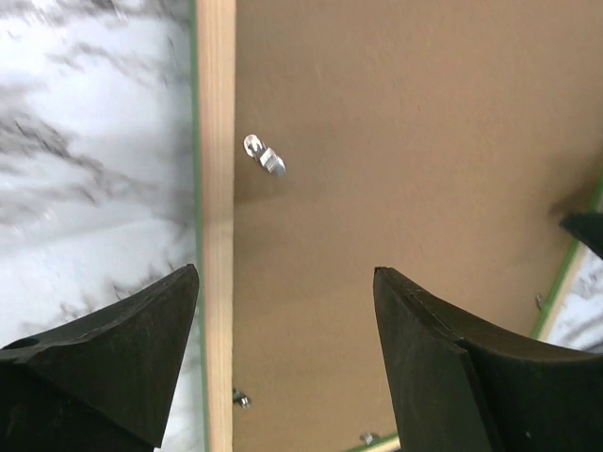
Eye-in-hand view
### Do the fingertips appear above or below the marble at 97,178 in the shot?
Below.

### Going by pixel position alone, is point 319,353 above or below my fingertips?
Below.

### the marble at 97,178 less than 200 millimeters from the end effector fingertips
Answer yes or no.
Yes.

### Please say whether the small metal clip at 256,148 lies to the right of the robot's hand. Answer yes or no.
No.

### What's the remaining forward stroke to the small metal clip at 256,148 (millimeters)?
61 millimeters.

